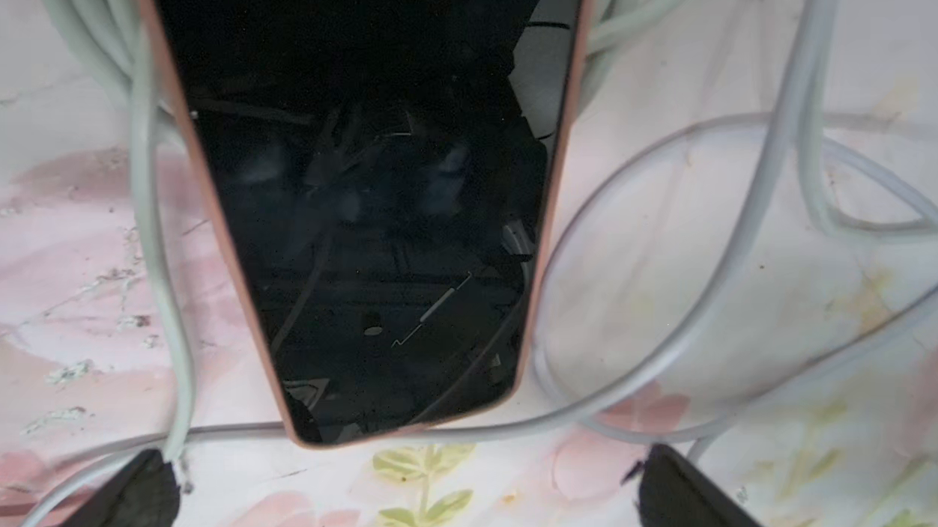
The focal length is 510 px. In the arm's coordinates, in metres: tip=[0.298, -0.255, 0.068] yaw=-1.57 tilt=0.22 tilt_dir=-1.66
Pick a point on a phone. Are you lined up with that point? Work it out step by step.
Phone: pixel (365, 139)
Spot straight below the gripper: (374, 331)
Error right in the image ≈ -0.001 m
Error up in the image ≈ 0.052 m
Image right, in the arm's axes = (cos(yaw), sin(yaw)) = (cos(-1.57), sin(-1.57)) = (0.001, -1.000)
Image up, in the arm's axes = (-sin(yaw), cos(yaw)) = (1.000, 0.001)
Move = error right · image right + error up · image up = -0.001 · (0.001, -1.000) + 0.052 · (1.000, 0.001) = (0.052, 0.001) m
Goal = tip + move = (0.298, -0.255) + (0.052, 0.001) = (0.350, -0.254) m
Length of the move = √(0.052² + 0.001²) = 0.052 m
Lined up (within 0.02 m)? 0.052 ≥ 0.02, so no
